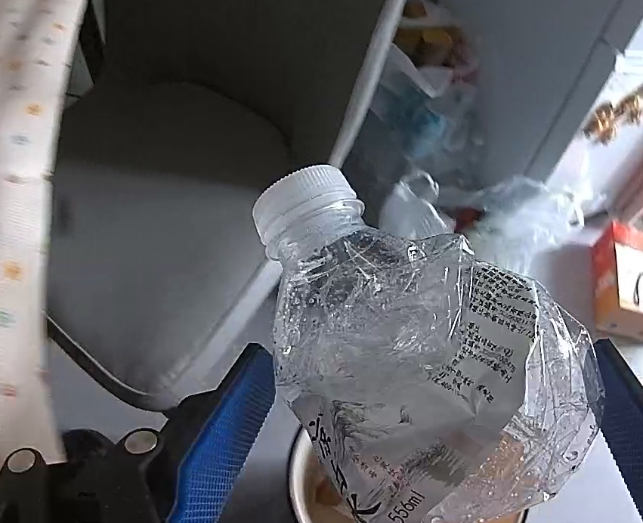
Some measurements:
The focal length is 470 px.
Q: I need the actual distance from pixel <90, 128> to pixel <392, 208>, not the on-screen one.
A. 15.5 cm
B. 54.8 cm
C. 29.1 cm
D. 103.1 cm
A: B
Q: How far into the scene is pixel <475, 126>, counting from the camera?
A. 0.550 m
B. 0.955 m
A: B
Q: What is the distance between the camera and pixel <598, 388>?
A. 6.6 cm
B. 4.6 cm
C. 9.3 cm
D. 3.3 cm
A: C
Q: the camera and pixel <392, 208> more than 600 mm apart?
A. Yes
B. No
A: A
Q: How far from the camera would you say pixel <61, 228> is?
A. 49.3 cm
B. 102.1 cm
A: A
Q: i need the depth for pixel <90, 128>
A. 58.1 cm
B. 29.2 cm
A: A
